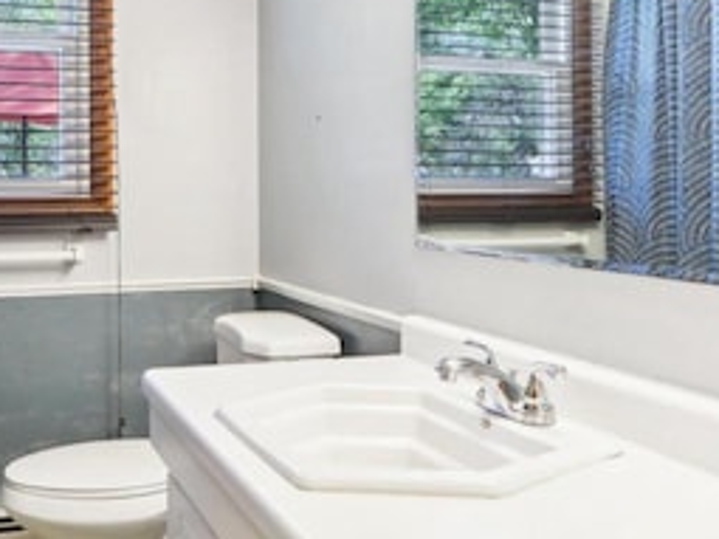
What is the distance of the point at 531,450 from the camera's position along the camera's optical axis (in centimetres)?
118

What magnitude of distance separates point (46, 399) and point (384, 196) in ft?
3.86

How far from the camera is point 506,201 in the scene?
1.55 meters

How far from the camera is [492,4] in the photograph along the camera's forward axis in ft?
5.07

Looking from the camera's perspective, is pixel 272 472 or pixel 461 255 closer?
pixel 272 472

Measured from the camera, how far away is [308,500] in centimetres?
96

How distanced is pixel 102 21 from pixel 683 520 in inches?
77.5

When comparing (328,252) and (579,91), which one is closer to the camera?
(579,91)

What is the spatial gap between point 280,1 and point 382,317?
1013 millimetres

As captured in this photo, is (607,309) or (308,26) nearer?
(607,309)

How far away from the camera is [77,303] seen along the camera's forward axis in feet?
7.74

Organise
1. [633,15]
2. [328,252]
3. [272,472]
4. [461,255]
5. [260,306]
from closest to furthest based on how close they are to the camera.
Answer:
[272,472] → [633,15] → [461,255] → [328,252] → [260,306]

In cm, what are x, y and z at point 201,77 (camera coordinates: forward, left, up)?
(245, 48, 58)

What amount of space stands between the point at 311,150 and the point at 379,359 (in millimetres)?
749

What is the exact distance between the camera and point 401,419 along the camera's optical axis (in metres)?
1.41

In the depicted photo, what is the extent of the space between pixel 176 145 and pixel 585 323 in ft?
4.75

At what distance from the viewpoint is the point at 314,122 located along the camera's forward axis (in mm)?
2178

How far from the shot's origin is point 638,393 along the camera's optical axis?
3.99ft

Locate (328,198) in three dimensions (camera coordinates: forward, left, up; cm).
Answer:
(213, 9, 18)

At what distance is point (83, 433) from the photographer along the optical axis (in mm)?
2401

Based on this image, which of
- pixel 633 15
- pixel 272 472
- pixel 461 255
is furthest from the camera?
pixel 461 255

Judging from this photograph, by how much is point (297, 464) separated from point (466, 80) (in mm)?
875

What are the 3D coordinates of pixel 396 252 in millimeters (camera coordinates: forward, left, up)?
(1858, -70, 42)
